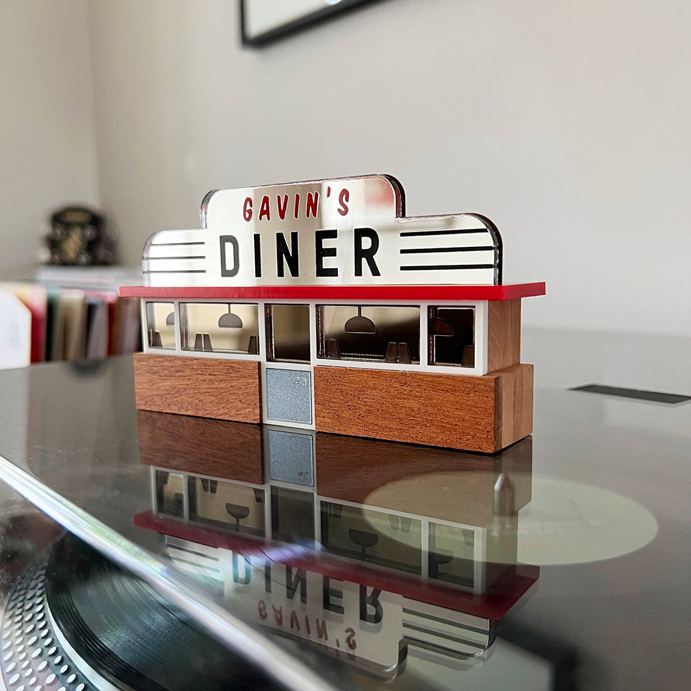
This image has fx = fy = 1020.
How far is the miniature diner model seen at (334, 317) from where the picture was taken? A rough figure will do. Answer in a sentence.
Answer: The distance from the camera to the miniature diner model seen at (334, 317) is 34 centimeters.
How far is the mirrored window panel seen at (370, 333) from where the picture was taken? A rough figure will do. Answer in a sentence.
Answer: The distance from the camera to the mirrored window panel seen at (370, 333) is 34 centimeters.
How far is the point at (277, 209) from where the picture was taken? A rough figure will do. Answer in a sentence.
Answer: The distance from the camera to the point at (277, 209) is 36 centimeters.
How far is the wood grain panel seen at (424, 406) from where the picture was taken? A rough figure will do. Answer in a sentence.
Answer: The distance from the camera to the wood grain panel seen at (424, 406) is 33 centimeters.
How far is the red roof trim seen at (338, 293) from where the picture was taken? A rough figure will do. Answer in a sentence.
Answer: The distance from the camera to the red roof trim seen at (338, 293) is 33 centimeters.
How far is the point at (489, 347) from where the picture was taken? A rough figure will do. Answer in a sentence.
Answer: The distance from the camera to the point at (489, 347) is 32 centimeters.
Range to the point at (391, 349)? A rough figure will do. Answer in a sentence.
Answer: Looking through the camera, the point at (391, 349) is about 34 centimeters away.
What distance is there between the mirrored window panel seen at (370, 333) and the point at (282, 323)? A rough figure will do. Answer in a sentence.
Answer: Measured point to point, the mirrored window panel seen at (370, 333) and the point at (282, 323) are 3 centimeters apart.
